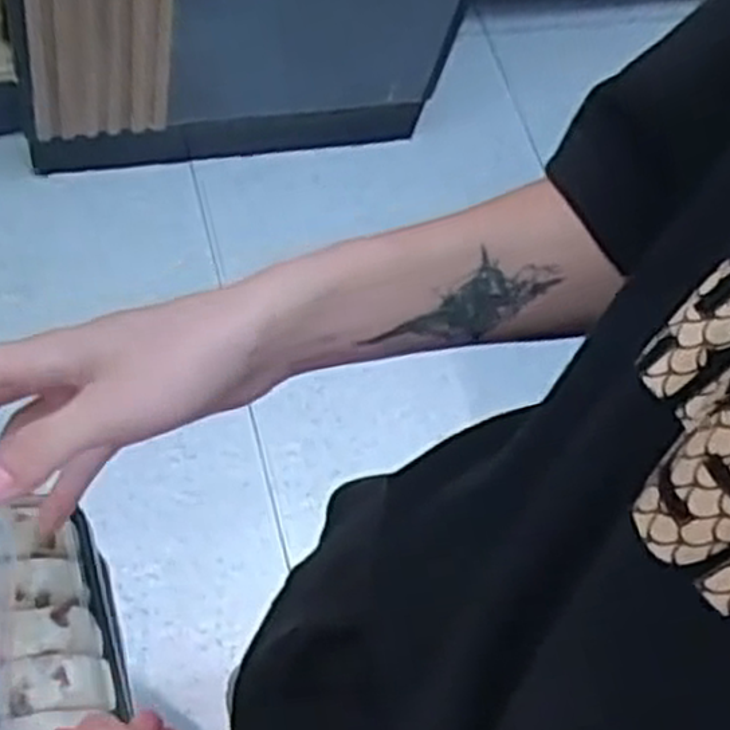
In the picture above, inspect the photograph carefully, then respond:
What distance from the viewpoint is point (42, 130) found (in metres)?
1.476

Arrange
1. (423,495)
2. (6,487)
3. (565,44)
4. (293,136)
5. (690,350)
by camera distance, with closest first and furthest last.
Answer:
(690,350) < (6,487) < (423,495) < (293,136) < (565,44)

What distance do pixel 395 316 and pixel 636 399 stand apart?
4.59 inches

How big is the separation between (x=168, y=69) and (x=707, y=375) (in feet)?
4.260

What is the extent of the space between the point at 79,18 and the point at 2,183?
1.006ft

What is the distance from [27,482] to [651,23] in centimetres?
173.9

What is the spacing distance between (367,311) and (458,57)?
142.7 centimetres

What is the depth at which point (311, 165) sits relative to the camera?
164.8cm

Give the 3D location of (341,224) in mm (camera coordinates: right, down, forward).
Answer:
(-45, -227, 1663)

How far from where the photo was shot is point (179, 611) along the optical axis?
124.9 cm

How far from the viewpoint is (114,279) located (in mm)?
1529

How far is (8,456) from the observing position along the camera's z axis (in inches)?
12.47

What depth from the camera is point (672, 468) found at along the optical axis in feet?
0.792

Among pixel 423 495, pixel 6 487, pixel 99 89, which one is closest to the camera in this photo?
pixel 6 487

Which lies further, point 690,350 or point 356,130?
point 356,130

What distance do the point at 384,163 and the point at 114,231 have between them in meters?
0.465

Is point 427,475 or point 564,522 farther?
point 427,475

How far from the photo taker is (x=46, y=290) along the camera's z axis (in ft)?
4.799

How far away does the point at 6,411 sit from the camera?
401mm

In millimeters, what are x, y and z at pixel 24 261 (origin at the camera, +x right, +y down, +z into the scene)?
(-515, -158, 1457)

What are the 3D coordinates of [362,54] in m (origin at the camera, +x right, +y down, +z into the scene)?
(-0.011, -0.464, 1.555)

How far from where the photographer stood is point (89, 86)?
1.419 meters

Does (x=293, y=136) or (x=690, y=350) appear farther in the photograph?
(x=293, y=136)
